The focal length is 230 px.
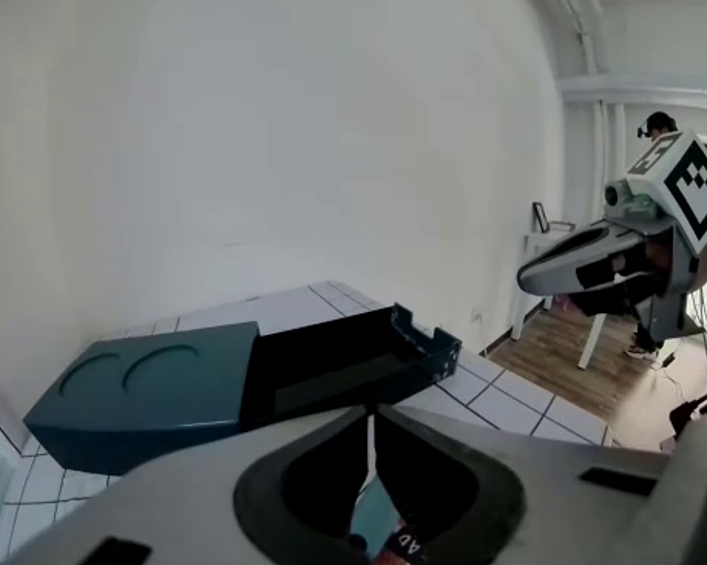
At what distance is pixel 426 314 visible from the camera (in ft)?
2.775

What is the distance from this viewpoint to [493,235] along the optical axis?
97.4 cm

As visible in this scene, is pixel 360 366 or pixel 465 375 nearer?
pixel 465 375

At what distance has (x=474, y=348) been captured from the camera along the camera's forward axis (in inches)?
44.97

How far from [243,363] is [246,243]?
1.156 feet

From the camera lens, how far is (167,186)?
1.211ft

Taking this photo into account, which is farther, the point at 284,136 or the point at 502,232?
the point at 502,232

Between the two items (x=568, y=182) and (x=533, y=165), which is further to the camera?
(x=568, y=182)

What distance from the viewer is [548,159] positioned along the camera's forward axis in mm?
1208

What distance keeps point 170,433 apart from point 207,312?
1.215 feet

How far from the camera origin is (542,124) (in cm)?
108.2

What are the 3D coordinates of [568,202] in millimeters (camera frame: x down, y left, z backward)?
(-748, -1916, -1567)

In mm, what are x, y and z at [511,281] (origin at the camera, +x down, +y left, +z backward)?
(-13, -933, -1207)

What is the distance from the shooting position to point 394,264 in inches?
27.63

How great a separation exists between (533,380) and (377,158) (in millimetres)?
1325

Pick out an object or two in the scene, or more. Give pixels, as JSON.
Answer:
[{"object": "knife", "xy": [377, 530]}]

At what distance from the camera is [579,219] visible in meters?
1.518

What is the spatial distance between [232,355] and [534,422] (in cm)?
30.0
